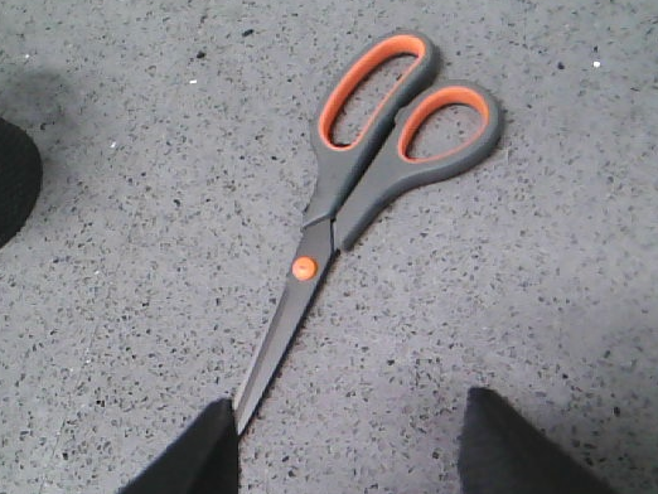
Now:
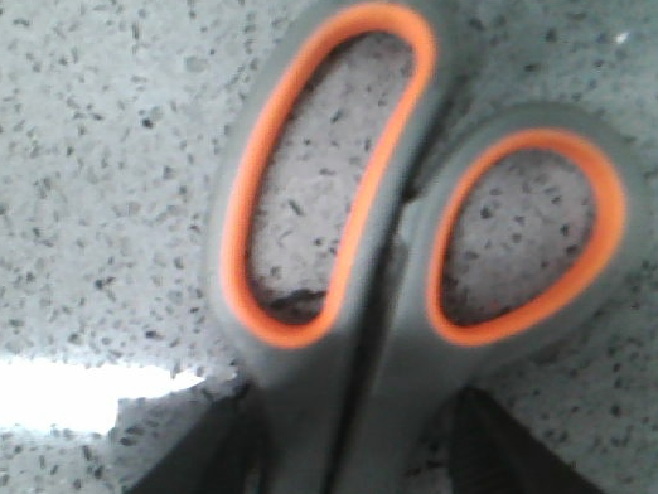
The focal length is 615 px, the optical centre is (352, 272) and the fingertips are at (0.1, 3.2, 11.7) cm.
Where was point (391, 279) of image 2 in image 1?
[387, 135]
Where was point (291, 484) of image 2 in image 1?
[319, 204]
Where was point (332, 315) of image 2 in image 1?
[358, 141]
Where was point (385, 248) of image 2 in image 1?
[387, 124]
